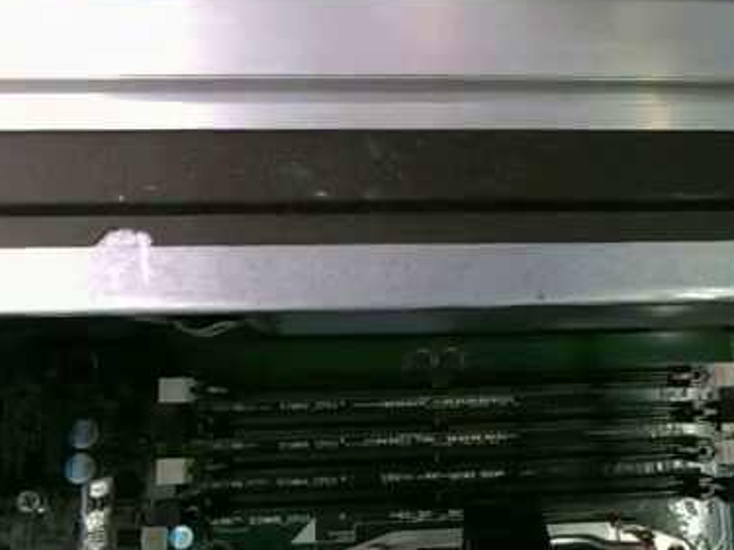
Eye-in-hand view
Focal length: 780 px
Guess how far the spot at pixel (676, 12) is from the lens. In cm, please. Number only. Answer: 26
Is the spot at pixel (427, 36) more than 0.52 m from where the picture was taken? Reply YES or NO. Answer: NO
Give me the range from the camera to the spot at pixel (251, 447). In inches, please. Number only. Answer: 9
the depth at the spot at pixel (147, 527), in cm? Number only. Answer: 22
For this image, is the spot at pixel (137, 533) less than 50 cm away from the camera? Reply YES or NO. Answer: YES
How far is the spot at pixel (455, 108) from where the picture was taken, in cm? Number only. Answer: 26
